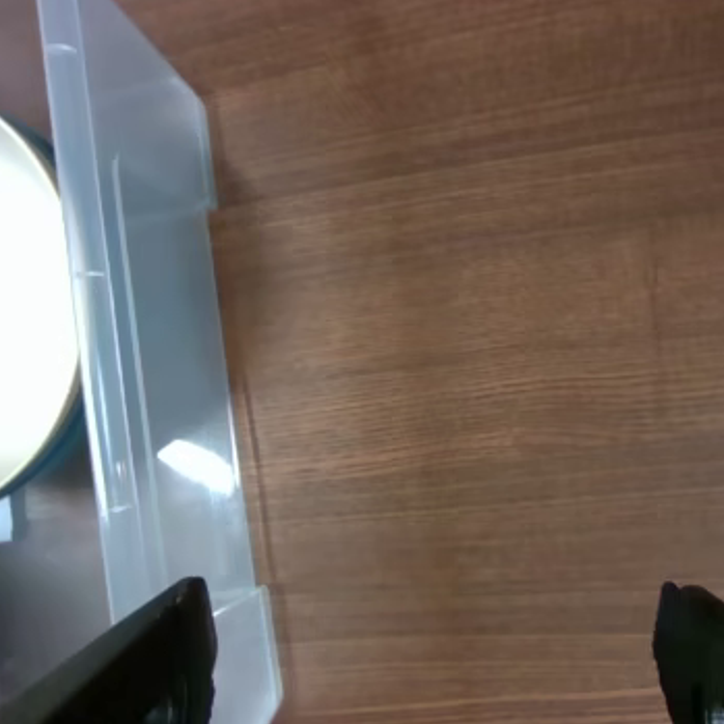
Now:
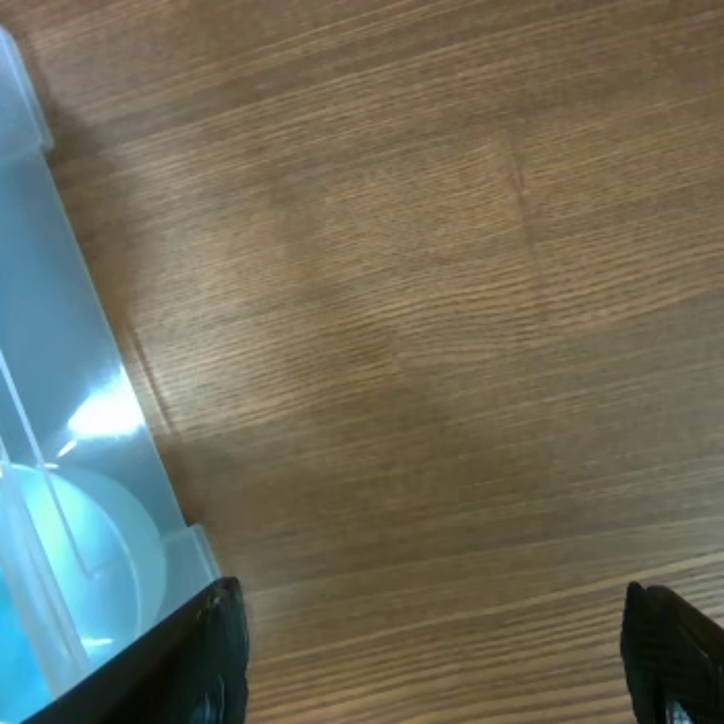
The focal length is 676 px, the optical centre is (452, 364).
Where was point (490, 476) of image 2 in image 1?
[589, 561]
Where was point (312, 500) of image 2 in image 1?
[409, 559]
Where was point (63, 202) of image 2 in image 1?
[218, 243]
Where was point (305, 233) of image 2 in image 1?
[440, 301]
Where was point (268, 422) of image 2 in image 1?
[378, 476]
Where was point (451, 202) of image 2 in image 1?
[584, 290]
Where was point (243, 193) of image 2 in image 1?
[386, 257]
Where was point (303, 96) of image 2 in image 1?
[456, 174]
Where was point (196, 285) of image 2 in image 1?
[328, 336]
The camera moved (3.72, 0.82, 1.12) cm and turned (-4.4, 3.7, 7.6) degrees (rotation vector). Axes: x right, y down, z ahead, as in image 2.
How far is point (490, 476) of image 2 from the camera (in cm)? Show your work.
In image 1: (589, 561)
Lens distortion: small
With the camera's turn undone = (589, 561) rotated by (4.4, -3.7, -7.6) degrees = (563, 488)
Disparity in x = 563 - 490 = 73 px
Pixels from centre = 563 - 452 = 111 px
Depth = (focal length * move right - pixels from centre * move ahead) / disparity = (676 * 3.72 - 111 * 1.12) / 73 = (2514.72 - 124.32) / 73 = 2390.4 / 73 = 32.7 cm
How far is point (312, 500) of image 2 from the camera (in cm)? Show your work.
In image 1: (409, 559)
Lens distortion: small
With the camera's turn undone = (409, 559) rotated by (4.4, -3.7, -7.6) degrees = (389, 512)
Disparity in x = 389 - 312 = 77 px
Pixels from centre = 389 - 452 = -63 px
Depth = (focal length * move right - pixels from centre * move ahead) / disparity = (676 * 3.72 - (-63) * 1.12) / 77 = (2514.72 - (-70.56)) / 77 = 2585.28 / 77 = 33.6 cm
